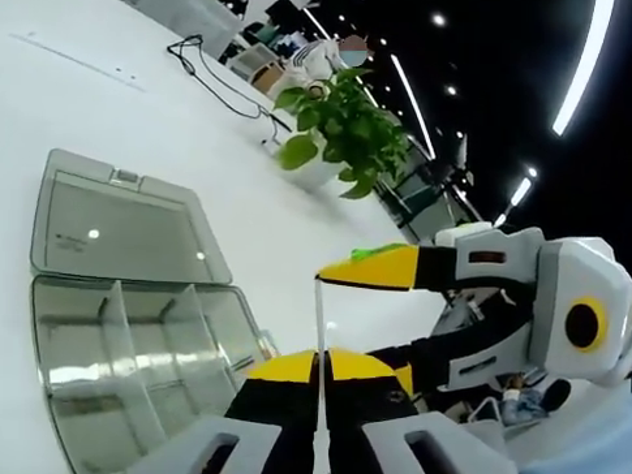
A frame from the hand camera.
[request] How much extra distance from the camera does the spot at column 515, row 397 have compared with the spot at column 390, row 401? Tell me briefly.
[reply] The spot at column 515, row 397 is 123.2 cm farther back.
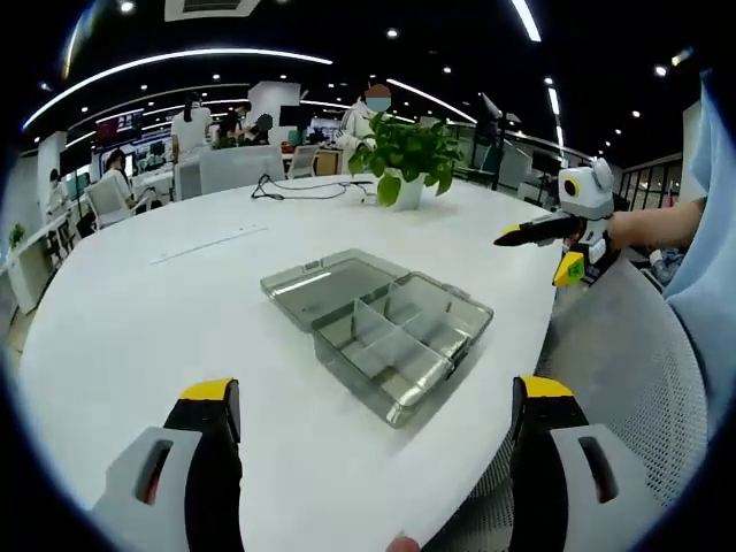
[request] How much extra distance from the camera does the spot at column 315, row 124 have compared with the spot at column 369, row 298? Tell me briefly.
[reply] The spot at column 315, row 124 is 450.0 cm farther back.
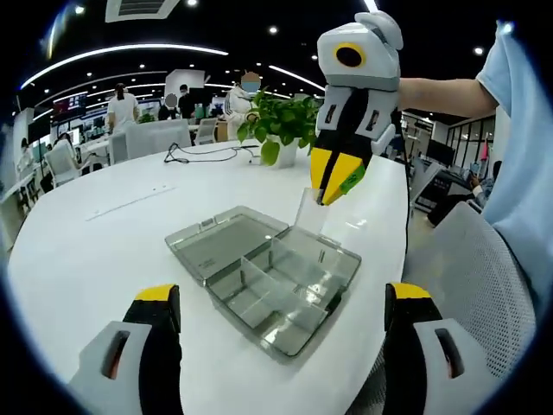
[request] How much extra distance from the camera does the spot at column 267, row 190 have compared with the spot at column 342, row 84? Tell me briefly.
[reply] The spot at column 267, row 190 is 34.9 cm farther back.
